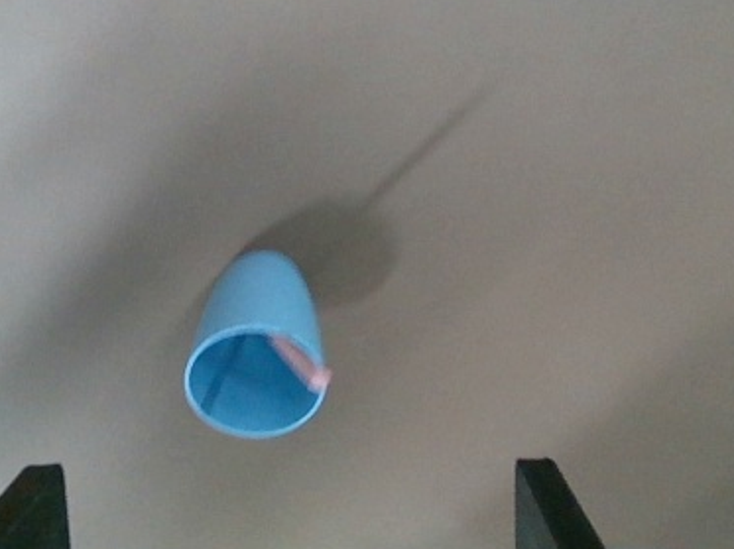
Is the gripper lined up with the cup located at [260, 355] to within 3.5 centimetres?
nope
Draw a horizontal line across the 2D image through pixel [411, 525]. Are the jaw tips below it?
nope
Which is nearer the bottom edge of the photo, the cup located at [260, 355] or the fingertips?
the fingertips
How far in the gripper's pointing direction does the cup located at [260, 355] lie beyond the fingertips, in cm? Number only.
31
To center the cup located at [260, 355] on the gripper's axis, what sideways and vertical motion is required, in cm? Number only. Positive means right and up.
[-4, -8]
